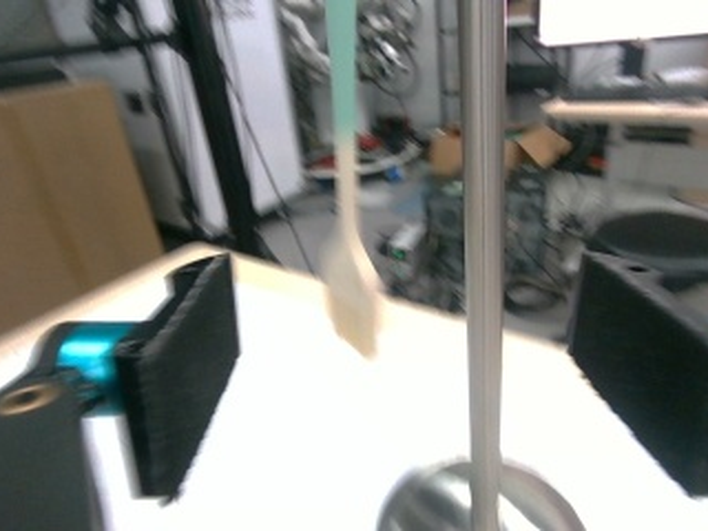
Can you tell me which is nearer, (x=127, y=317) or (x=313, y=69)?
(x=127, y=317)

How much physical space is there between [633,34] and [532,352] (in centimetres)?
131.9

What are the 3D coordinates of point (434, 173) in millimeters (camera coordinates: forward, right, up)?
(3052, 511, 583)

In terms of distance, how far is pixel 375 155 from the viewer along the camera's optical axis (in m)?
3.129

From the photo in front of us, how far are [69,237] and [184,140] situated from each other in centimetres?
71.5

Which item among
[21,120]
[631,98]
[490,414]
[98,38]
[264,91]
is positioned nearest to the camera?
[490,414]

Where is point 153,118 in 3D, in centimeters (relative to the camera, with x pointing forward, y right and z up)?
(226.8, -95.0, 69.8)

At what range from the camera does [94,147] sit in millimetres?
1917

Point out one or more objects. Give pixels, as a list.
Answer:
- spatula (350, 255)

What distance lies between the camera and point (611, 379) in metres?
0.089

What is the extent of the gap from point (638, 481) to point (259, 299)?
47.3cm

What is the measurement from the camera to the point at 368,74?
3411 millimetres

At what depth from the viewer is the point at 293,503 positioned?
1.216ft

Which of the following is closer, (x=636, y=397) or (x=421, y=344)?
(x=636, y=397)

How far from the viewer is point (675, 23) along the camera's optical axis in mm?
1306

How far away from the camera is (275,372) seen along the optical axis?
0.515 metres

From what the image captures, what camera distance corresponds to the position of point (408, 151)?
3302 millimetres

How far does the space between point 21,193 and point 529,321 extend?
190.1 cm
